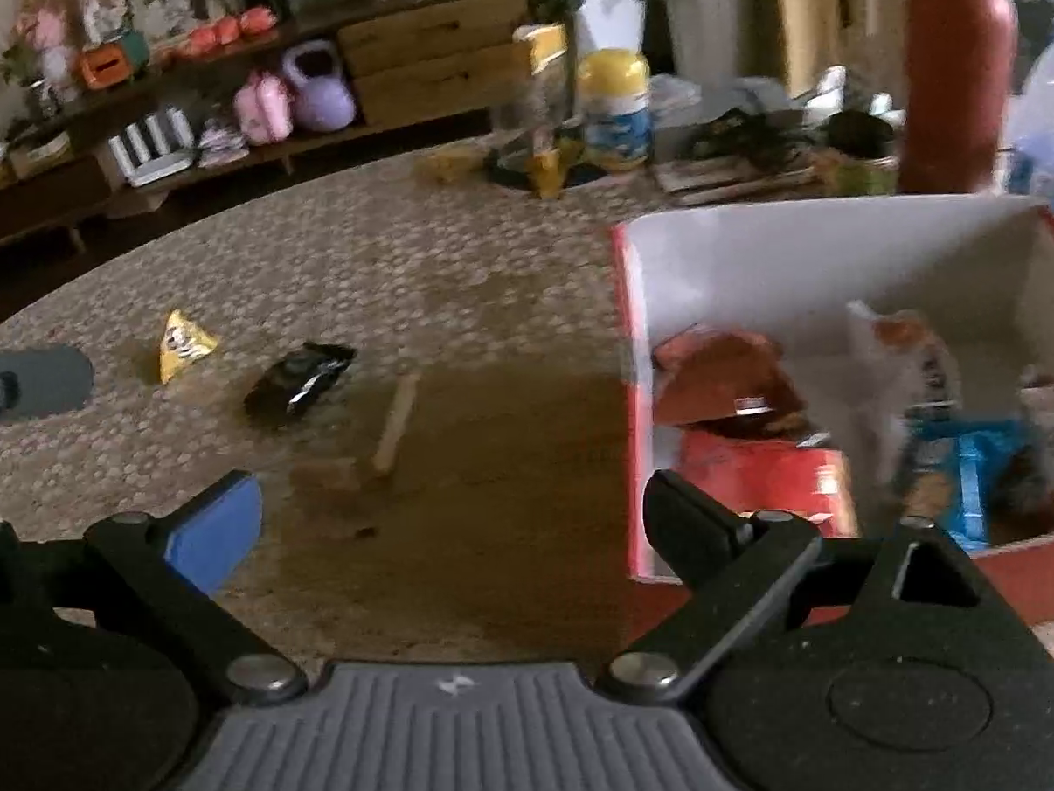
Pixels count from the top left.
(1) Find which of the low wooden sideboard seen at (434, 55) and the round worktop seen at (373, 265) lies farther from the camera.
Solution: the low wooden sideboard
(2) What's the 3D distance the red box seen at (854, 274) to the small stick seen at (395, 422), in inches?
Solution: 11.3 inches
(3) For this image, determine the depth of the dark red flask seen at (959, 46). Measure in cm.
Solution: 35.3 centimetres
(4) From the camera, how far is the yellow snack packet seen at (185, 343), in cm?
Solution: 49.7 centimetres
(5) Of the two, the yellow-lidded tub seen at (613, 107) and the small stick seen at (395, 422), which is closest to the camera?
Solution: the small stick
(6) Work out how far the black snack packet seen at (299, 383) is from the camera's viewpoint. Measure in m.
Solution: 0.417 metres
